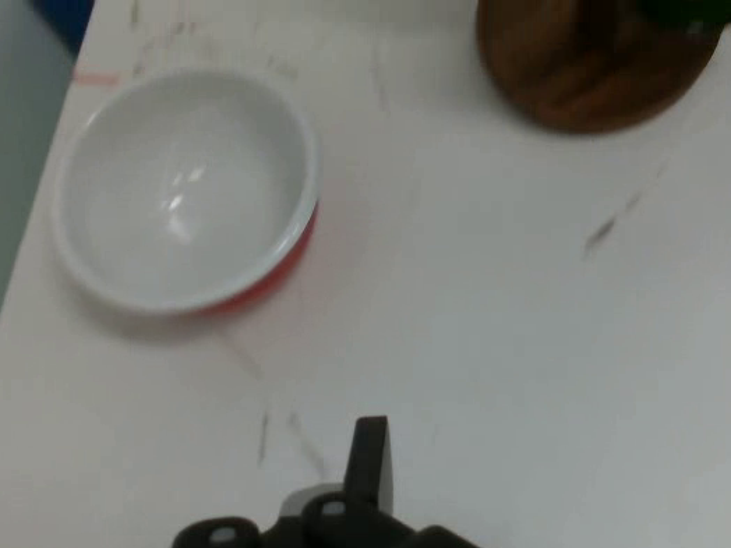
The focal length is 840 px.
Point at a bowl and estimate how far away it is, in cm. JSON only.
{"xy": [186, 187], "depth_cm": 49.8}
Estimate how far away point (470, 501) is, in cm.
43.1
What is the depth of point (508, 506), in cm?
42.8
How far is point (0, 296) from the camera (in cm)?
55.4
